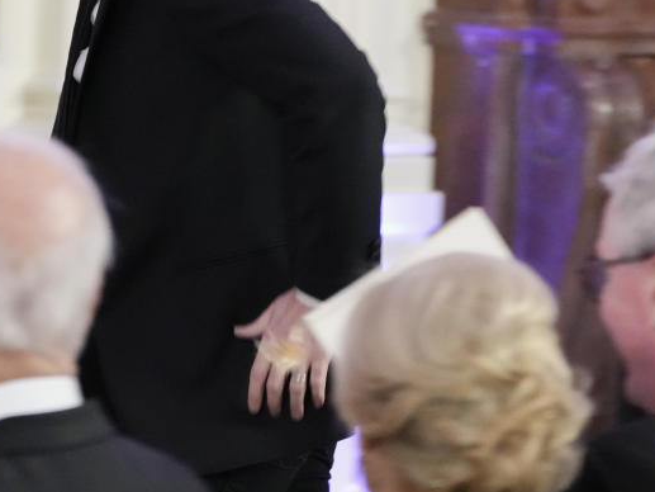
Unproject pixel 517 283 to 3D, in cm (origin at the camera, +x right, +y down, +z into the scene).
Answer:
(19, 4, 438)

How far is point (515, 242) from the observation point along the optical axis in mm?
11409

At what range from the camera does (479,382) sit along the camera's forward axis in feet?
14.0

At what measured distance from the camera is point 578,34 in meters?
11.2

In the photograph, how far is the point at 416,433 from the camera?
14.1 feet

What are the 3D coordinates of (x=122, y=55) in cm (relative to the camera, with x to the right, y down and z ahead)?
(-32, -29, 683)

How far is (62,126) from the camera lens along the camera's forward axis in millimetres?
6973

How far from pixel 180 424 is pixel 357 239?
47 centimetres

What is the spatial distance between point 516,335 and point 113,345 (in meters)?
2.55

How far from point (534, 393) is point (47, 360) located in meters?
0.57

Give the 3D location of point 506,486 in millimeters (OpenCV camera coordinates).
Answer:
(174, 234, 4341)

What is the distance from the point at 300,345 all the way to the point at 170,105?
455 millimetres

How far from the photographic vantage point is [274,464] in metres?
6.86

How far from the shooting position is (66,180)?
402 cm

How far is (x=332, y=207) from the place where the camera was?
256 inches

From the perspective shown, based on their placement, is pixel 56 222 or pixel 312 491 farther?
pixel 312 491

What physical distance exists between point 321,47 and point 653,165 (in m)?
1.01

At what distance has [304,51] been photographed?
639 centimetres

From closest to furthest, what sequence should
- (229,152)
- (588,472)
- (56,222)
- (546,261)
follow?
(56,222) < (588,472) < (229,152) < (546,261)

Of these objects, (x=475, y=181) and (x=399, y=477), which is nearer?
(x=399, y=477)

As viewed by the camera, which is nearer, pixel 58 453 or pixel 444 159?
pixel 58 453

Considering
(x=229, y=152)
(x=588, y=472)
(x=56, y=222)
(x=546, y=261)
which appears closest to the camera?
(x=56, y=222)

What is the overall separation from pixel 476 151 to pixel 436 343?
7318 mm
